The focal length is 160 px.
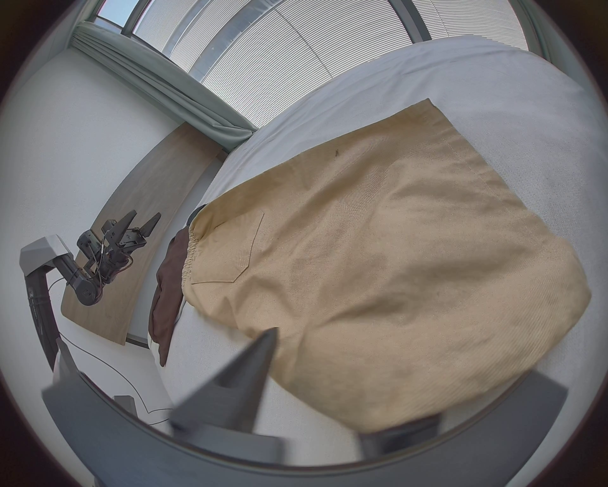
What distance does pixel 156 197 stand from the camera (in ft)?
2.436

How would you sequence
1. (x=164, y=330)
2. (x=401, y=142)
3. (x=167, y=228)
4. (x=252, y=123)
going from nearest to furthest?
(x=401, y=142), (x=164, y=330), (x=167, y=228), (x=252, y=123)

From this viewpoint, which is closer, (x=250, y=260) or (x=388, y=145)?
(x=388, y=145)

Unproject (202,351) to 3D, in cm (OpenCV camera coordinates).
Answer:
(-16.4, 17.5, 21.0)

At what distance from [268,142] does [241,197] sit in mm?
412

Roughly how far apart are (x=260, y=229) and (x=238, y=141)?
1.181m

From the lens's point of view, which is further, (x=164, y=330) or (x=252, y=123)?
(x=252, y=123)

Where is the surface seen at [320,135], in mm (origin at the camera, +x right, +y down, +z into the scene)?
(36, -216, 289)

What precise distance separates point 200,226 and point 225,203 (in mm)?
94

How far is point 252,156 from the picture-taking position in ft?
1.834

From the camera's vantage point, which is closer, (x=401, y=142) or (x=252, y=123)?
(x=401, y=142)

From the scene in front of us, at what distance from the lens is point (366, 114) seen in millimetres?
231

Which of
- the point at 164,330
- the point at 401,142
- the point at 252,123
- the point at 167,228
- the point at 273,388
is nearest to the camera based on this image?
the point at 273,388

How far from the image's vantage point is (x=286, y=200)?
0.223 m

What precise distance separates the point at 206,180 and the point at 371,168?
1.220 metres

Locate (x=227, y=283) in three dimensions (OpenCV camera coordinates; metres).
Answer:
(-0.100, 0.052, 0.203)

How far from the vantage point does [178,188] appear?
2.834ft

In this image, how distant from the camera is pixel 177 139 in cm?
87.1

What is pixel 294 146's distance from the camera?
1.146 ft

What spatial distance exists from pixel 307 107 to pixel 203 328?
0.747 m

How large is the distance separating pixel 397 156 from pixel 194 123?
1.370m

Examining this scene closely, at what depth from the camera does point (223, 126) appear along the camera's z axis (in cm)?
94.7

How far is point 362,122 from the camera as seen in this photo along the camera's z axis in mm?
221
